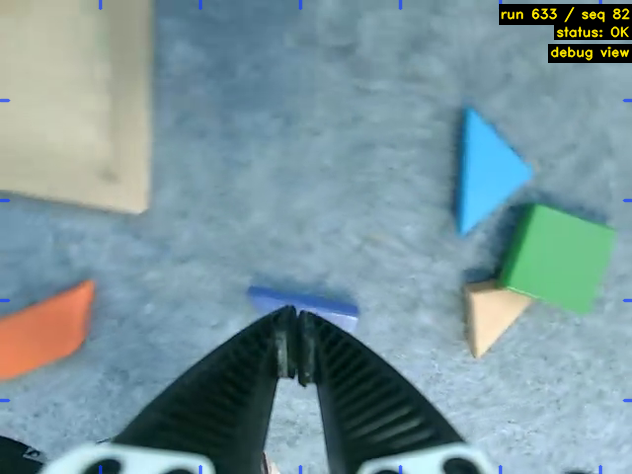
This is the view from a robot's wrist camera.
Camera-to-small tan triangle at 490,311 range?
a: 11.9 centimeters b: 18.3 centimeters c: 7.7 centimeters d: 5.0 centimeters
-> b
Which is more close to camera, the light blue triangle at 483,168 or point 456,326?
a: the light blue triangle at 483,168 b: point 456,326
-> a
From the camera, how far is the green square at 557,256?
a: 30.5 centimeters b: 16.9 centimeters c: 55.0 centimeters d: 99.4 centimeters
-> b
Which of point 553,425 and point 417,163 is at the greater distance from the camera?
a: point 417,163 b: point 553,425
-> b
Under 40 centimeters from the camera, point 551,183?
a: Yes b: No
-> a
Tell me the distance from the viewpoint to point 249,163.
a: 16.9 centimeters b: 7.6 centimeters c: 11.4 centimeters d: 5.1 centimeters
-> a
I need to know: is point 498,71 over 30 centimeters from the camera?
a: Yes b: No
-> b
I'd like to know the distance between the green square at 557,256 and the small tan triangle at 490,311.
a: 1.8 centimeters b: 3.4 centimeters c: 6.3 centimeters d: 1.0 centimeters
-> b
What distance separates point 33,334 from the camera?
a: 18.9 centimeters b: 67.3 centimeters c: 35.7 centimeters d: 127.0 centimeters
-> a
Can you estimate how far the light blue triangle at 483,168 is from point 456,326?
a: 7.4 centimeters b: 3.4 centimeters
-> a
